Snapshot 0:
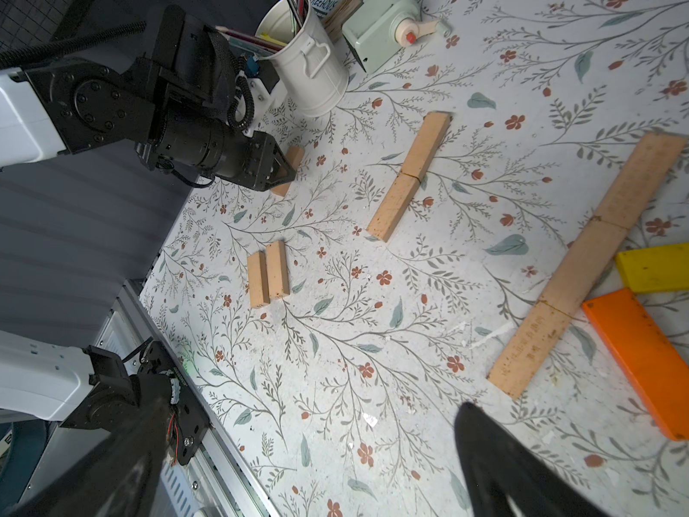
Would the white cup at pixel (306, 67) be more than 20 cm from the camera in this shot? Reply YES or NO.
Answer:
YES
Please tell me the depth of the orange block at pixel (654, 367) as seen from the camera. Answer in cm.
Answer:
22.4 cm
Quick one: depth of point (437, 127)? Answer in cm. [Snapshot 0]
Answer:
34.4 cm
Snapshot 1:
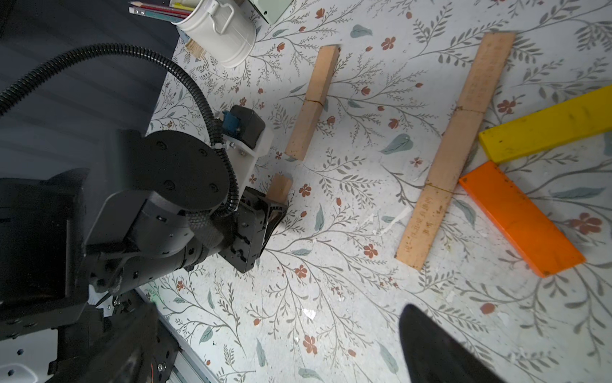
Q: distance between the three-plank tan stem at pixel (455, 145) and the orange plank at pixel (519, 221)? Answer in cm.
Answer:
7.6 cm
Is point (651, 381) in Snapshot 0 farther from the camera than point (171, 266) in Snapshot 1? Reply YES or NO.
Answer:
YES
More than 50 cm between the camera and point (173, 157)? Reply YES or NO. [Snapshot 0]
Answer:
NO
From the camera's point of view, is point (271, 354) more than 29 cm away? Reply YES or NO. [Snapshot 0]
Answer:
YES
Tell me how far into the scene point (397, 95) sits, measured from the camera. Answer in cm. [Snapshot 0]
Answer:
39.9 cm
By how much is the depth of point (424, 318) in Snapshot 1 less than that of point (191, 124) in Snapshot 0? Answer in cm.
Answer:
17.6 cm
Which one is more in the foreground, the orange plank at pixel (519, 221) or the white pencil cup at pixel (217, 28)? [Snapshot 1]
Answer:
the orange plank
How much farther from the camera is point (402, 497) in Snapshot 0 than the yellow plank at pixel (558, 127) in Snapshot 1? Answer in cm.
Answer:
5.5 cm
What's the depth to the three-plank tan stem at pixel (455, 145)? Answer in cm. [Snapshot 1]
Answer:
25.2 cm
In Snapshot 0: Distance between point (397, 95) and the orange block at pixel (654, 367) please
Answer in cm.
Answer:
35.4 cm
